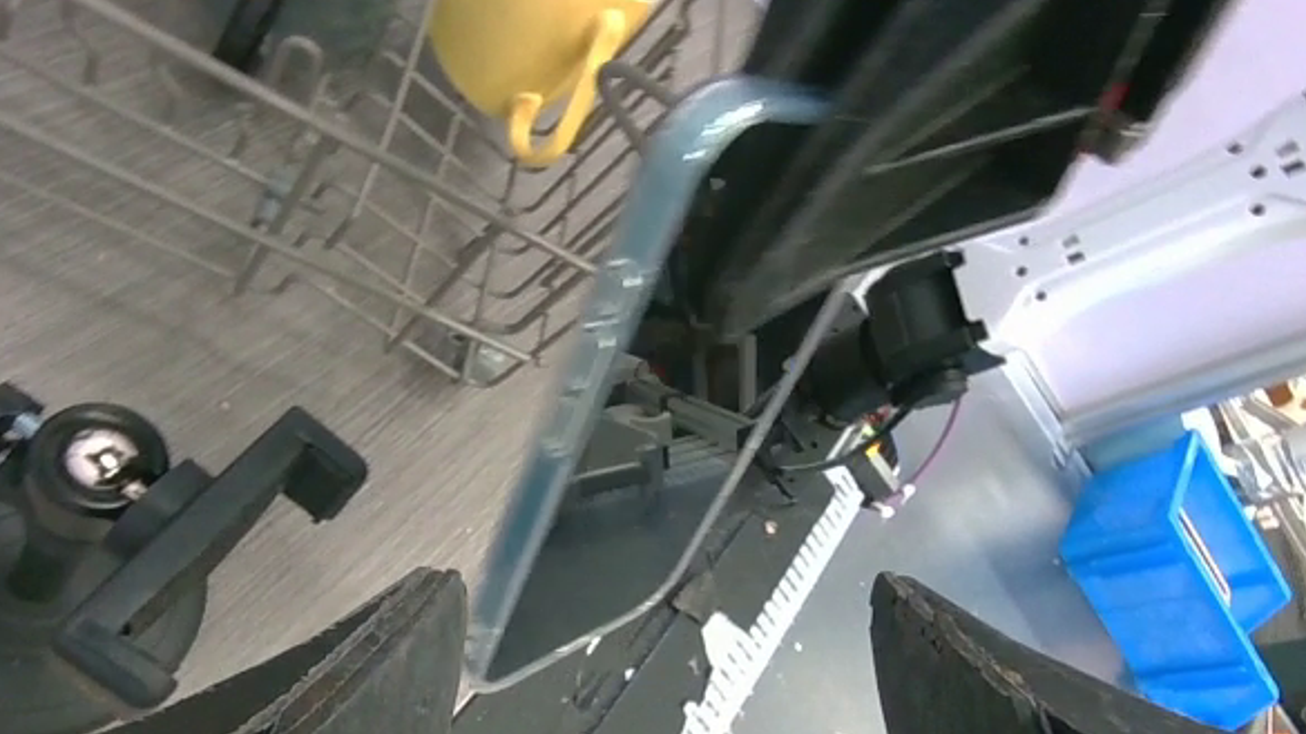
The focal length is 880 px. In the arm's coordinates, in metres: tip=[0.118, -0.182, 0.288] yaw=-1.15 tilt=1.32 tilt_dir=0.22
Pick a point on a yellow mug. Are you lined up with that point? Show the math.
Yellow mug: pixel (541, 7)
Going straight down, the gripper lands at: (514, 626)
Error right in the picture ≈ 0.050 m
Error up in the picture ≈ 0.315 m
Picture right, in the arm's axes = (cos(yaw), sin(yaw)) = (cos(-1.15), sin(-1.15)) = (0.408, -0.913)
Picture up, in the arm's axes = (-sin(yaw), cos(yaw)) = (0.913, 0.408)
Move = error right * picture right + error up * picture up = 0.050 * (0.408, -0.913) + 0.315 * (0.913, 0.408) = (0.308, 0.083) m
Goal = tip + move = (0.118, -0.182) + (0.308, 0.083) = (0.426, -0.099) m
Length of the move = sqrt(0.308^2 + 0.083^2) = 0.319 m
Lined up (within 0.02 m)? 0.319 >= 0.02, so no
